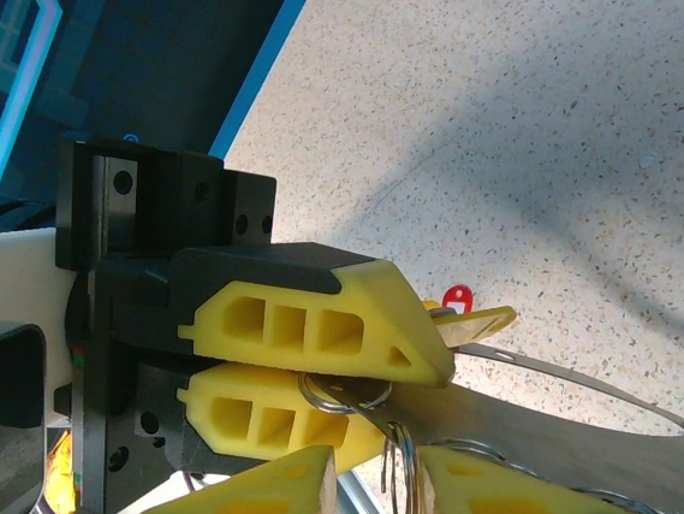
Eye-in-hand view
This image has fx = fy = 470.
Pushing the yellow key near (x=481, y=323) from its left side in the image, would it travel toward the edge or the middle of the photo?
the edge

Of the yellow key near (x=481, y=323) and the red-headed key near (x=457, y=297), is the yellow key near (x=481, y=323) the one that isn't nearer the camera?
no

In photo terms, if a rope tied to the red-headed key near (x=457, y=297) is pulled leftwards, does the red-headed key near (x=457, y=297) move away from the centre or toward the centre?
toward the centre

